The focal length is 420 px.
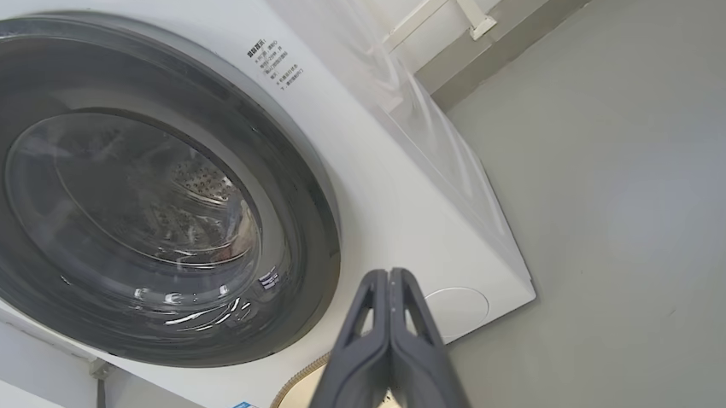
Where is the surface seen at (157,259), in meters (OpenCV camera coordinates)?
(-0.274, 0.075, 0.565)

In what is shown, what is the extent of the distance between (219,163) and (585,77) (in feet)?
2.488

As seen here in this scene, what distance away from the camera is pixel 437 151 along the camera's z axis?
0.549 meters

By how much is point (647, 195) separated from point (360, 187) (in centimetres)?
39.9

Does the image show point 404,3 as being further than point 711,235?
Yes

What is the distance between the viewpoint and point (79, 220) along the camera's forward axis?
0.533 meters

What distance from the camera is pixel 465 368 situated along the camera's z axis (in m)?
0.578

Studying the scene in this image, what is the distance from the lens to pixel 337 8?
55.8 centimetres

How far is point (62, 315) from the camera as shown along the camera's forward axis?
537 millimetres

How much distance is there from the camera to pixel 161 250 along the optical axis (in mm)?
554

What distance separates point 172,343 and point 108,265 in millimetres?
134

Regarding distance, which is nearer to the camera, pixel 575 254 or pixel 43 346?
pixel 575 254

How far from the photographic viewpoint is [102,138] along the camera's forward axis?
441 millimetres

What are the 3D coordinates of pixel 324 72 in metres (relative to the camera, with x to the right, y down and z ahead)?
(-0.034, -0.120, 0.386)

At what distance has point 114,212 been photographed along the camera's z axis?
1.695 ft

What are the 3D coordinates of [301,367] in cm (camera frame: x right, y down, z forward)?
(-9.3, 25.3, 63.9)

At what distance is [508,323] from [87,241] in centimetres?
57.7

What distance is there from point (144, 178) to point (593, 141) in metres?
0.678

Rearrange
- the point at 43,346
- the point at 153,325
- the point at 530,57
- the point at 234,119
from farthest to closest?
the point at 43,346
the point at 530,57
the point at 153,325
the point at 234,119

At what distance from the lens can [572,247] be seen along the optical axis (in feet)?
1.913

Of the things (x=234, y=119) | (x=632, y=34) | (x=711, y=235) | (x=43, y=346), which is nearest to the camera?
(x=234, y=119)

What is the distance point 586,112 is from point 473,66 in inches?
16.99

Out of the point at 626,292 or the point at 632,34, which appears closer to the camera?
the point at 626,292
